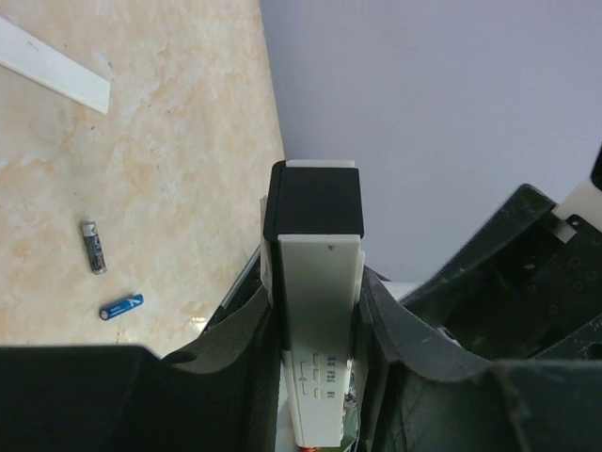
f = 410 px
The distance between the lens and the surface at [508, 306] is 21 centimeters.
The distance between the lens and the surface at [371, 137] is 77 centimeters.
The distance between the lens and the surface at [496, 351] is 21 centimeters.
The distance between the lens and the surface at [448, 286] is 21 centimeters.
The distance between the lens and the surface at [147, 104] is 40 centimeters.
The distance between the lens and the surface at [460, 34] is 64 centimeters.
